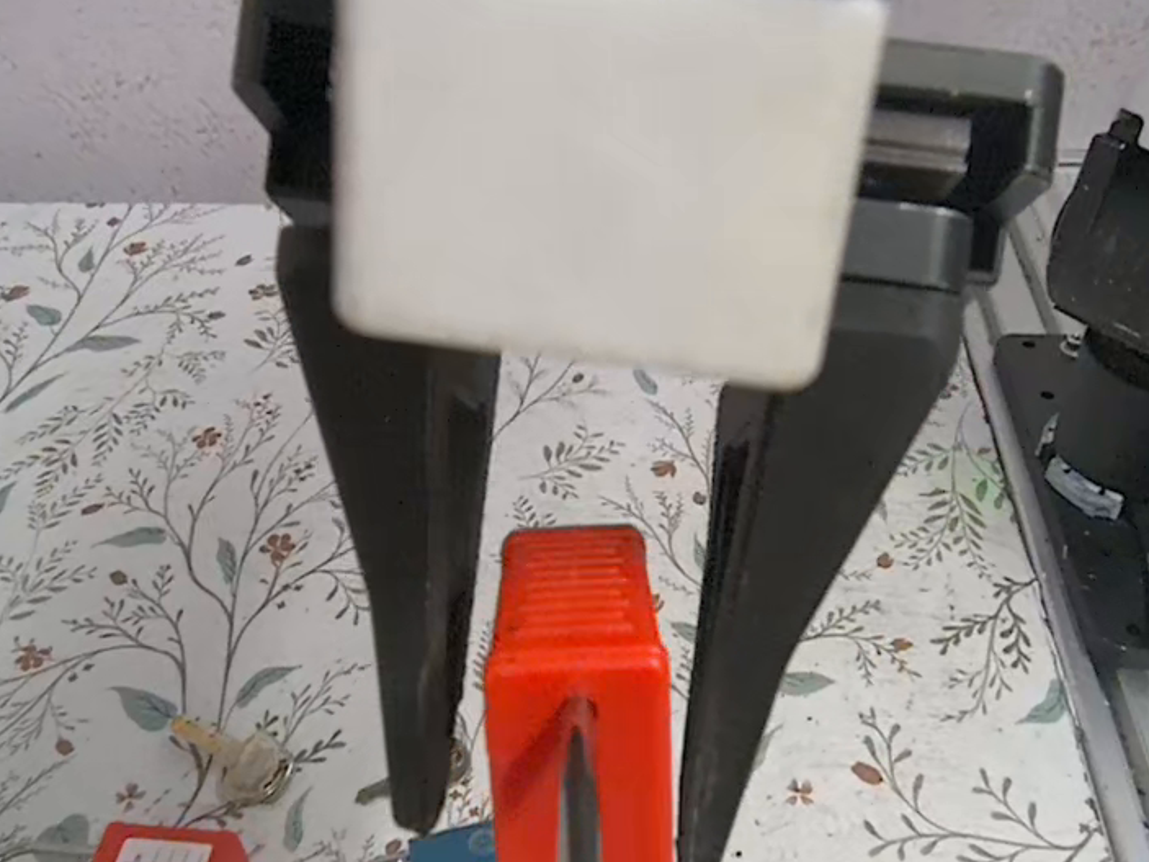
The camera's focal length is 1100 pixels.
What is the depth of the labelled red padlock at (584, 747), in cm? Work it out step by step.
Actual size ≈ 1.9 cm
Edge pixels: (488, 752), (669, 744)
Size in pixels = sqrt((669 - 488)^2 + (752 - 744)^2) = 181 px
Distance from the camera = focal length * actual size / size in pixels = 1100 * 1.9 / 181 = 11.5 cm
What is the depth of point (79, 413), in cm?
56.4
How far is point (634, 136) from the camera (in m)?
0.071
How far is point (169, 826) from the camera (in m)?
0.365
